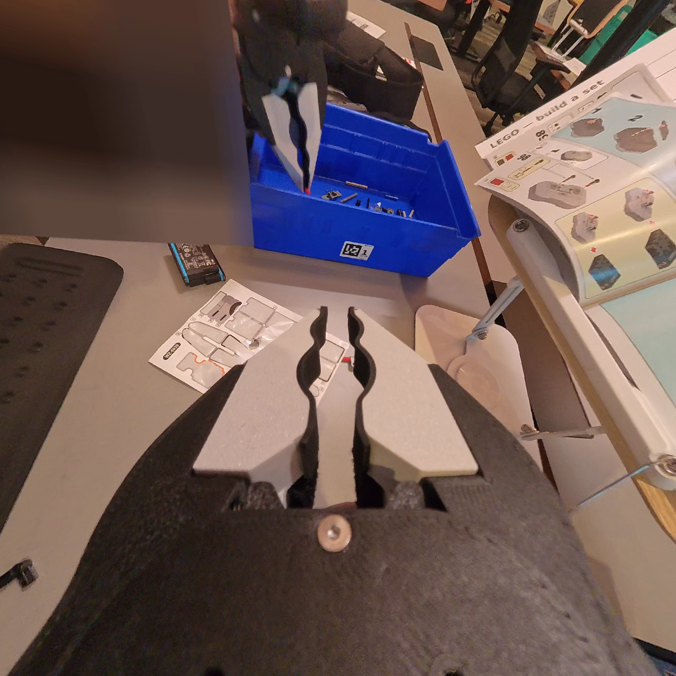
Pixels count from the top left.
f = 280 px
Depth estimate for the spot at (526,87), please. Answer in cm. Format: JSON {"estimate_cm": 190.7}
How much distance lies between the spot at (358,498) and the spot at (69,357), point to point, in cm? Format: JSON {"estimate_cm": 29.4}
Give the depth of the spot at (500,75) relative to the camera. Answer in cm. Format: JSON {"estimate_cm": 192.8}
Guess how far the spot at (69,357) is from the lens. Answer in cm. Format: JSON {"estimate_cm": 25.3}
Find the depth of the spot at (5,283). Answer in cm. Format: JSON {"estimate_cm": 25.8}
Which is nearer in depth, the spot at (555,219) or the spot at (552,23)? Format: JSON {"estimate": "spot at (555,219)"}
Work out how far the spot at (552,23) is from the spot at (555,219). Answer in cm. Format: JSON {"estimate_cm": 765.0}
